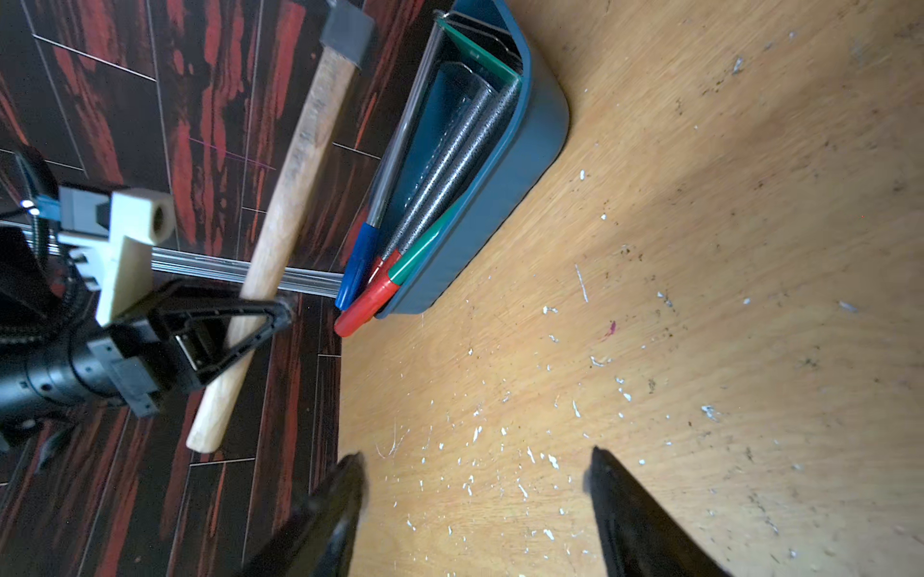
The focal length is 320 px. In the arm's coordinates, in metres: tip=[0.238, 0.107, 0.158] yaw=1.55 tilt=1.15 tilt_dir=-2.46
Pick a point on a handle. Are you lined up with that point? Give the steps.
Handle: at (364, 249)
Spot straight below the gripper: (699, 438)
Gap right in the image ~ -0.301 m
Gap up in the image ~ 0.186 m
Image right, in the arm's axes = (cos(yaw), sin(yaw)) = (cos(1.55), sin(1.55)) = (0.021, 1.000)
Image up, in the arm's axes = (-sin(yaw), cos(yaw)) = (-1.000, 0.021)
Move = gap right * image right + gap up * image up = -0.301 * (0.021, 1.000) + 0.186 * (-1.000, 0.021) = (-0.192, -0.297) m
Target = tip + move = (0.238, 0.107) + (-0.192, -0.297) = (0.046, -0.190) m
Length of the move = sqrt((-0.192)**2 + (-0.297)**2) = 0.354 m
Lined up (within 0.02 m)? 0.354 >= 0.02, so no
